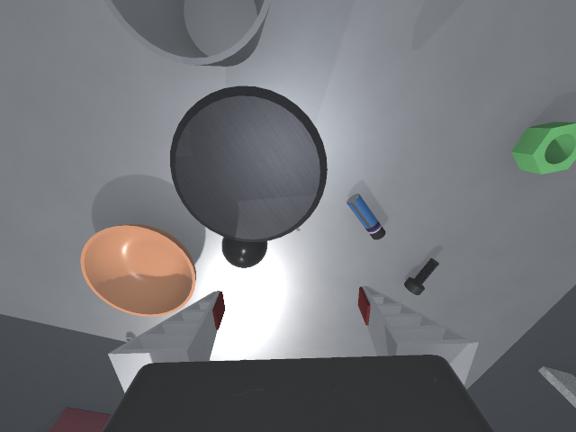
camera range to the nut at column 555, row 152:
8.2 inches
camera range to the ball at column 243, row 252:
7.9 inches
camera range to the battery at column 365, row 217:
8.8 inches
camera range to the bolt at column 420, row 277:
10.0 inches
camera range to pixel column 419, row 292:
10.0 inches
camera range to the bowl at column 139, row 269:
9.9 inches
